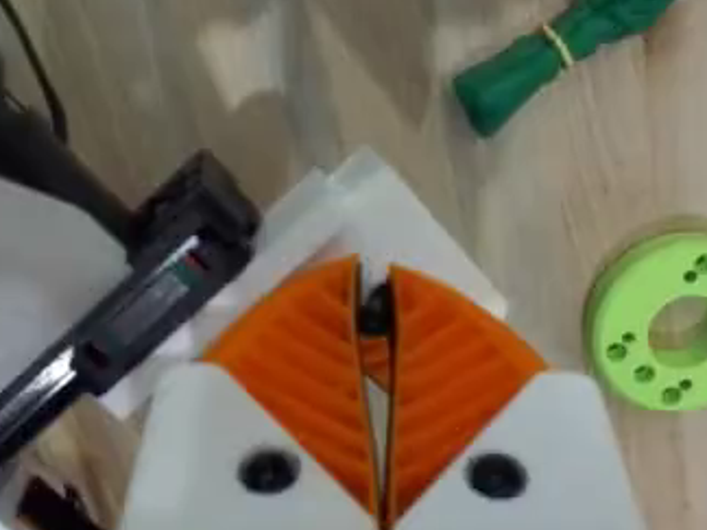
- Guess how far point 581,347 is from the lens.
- Depth: 0.402 m.
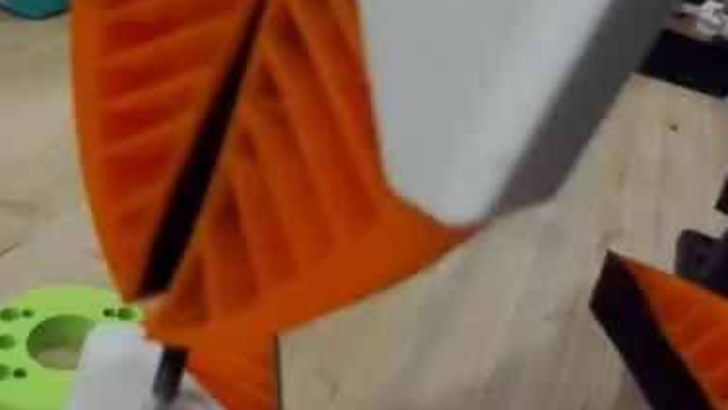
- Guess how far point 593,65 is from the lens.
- Depth: 0.093 m.
